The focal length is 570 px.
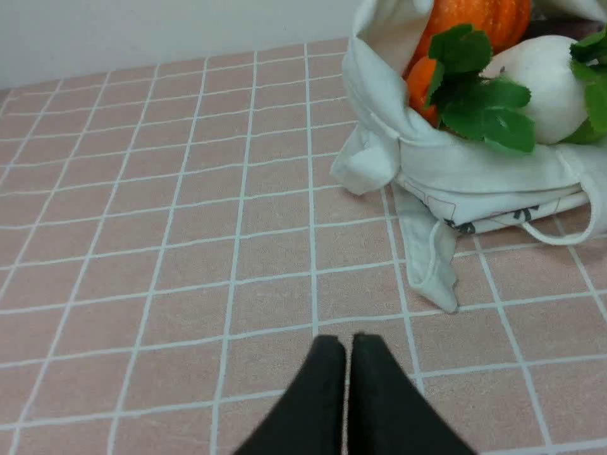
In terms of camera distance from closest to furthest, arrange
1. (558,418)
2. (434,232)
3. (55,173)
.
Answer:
(558,418), (434,232), (55,173)

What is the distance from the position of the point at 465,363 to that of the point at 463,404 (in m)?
0.022

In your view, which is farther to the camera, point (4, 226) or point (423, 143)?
point (4, 226)

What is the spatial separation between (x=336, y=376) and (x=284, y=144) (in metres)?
0.334

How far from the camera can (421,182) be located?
292 mm

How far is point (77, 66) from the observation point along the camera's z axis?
540mm

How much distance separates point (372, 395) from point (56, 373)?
24.5cm

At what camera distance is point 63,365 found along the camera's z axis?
0.960 feet

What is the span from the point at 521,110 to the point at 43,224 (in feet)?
0.984

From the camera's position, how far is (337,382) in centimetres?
9.4

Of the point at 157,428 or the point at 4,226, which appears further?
the point at 4,226

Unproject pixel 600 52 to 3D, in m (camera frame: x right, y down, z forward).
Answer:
(0.138, -0.081, 0.259)

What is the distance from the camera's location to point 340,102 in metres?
0.454

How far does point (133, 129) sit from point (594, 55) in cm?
33.4

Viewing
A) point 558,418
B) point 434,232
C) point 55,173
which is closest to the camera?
point 558,418

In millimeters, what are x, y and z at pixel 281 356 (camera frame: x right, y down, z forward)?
(-11, 63, 279)

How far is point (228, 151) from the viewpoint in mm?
420

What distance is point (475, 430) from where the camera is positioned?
23.7 centimetres

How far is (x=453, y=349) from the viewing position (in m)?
0.268

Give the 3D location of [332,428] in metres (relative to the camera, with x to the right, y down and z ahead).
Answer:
(0.004, 0.028, 0.080)

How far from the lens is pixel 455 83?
0.280 meters

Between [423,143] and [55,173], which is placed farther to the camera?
[55,173]

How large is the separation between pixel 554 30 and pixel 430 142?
0.444ft
